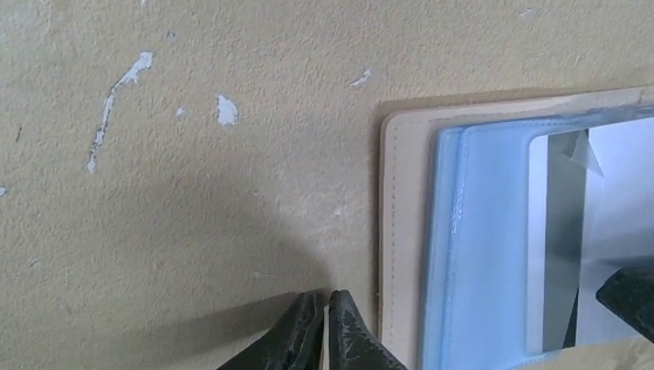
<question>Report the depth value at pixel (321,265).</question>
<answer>5.8 inches.</answer>
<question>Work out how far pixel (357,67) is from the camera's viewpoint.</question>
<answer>5.3 inches.</answer>
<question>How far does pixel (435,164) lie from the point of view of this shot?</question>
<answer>5.8 inches.</answer>
